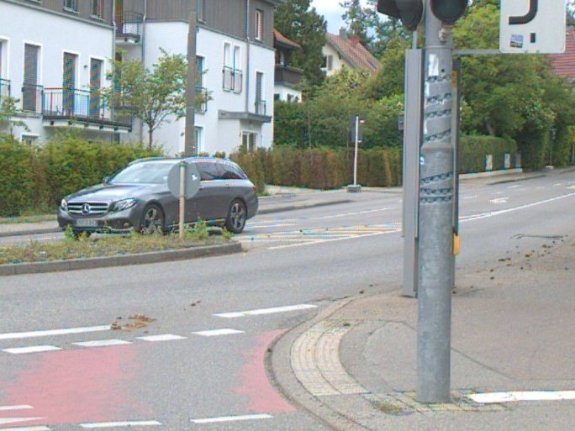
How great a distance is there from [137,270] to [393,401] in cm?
959

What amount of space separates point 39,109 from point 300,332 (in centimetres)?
3698

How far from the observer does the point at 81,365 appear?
10.3 meters

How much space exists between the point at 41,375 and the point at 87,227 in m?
11.5

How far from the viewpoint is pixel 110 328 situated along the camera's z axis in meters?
12.4

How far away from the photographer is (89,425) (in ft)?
26.2

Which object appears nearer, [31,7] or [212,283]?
[212,283]

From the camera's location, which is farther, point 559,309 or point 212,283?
point 212,283

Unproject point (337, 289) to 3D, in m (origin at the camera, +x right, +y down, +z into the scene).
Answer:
(0.60, 0.85, 16.53)

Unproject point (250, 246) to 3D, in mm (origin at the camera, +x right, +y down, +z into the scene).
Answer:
(-636, 512, 23275)

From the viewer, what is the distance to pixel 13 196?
1336 inches

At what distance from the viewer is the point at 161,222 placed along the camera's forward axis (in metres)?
24.7

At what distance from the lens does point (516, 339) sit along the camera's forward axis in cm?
1191

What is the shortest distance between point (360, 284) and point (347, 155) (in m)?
47.5

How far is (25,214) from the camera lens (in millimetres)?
34268

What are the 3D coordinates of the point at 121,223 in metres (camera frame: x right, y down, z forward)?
(-2.66, 0.11, 21.65)

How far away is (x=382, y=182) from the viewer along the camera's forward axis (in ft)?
209

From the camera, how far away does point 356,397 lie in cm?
919

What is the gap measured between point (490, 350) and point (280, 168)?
151ft

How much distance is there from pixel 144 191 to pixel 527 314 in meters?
12.0

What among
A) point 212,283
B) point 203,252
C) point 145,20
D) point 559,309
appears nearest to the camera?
point 559,309

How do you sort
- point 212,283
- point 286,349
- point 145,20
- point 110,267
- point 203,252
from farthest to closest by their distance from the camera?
point 145,20, point 203,252, point 110,267, point 212,283, point 286,349

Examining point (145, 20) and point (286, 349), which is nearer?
point (286, 349)
